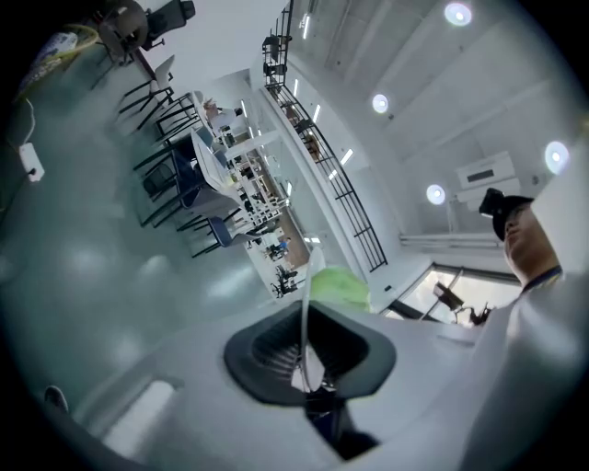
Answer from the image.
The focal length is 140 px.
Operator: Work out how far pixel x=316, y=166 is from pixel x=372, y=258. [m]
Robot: It comes to 3.47 meters.
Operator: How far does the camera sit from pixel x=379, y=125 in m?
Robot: I'd estimate 4.15 meters.
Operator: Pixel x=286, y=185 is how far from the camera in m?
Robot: Roughly 6.03 meters from the viewpoint.
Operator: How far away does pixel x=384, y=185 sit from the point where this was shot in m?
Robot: Roughly 4.38 meters from the viewpoint.
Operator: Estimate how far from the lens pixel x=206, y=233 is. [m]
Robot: Looks like 1.97 meters.
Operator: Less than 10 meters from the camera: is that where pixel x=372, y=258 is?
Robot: Yes.
